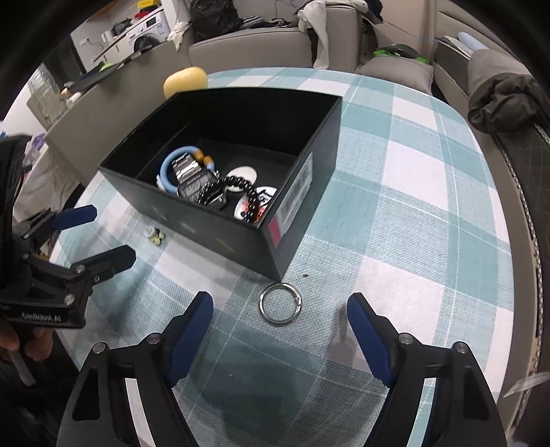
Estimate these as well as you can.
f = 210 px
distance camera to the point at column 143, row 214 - 18cm
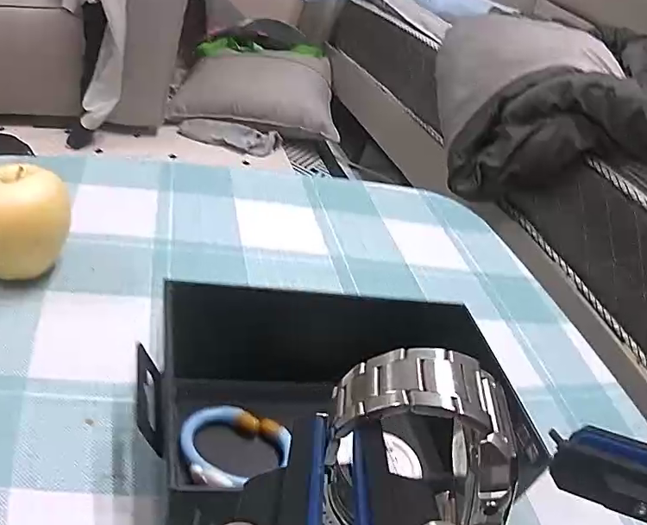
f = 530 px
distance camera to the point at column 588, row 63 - 96cm
